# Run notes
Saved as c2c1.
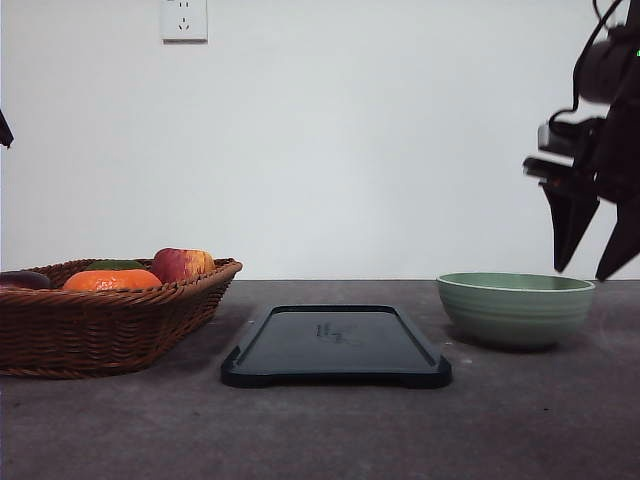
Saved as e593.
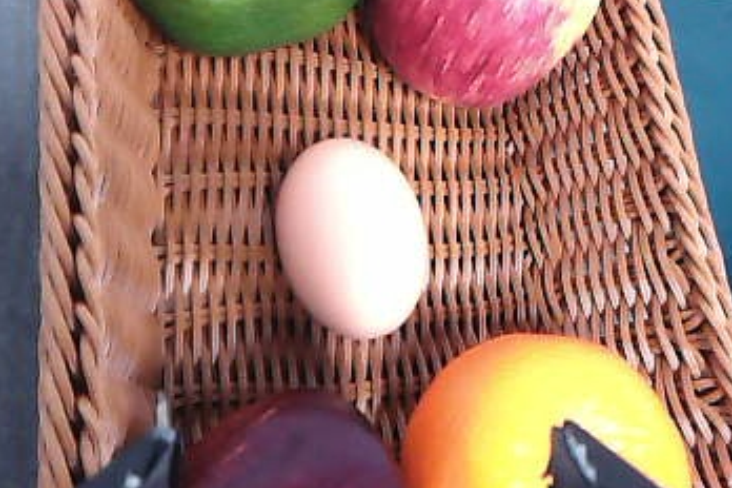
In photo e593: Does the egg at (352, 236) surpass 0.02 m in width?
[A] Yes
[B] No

[A]

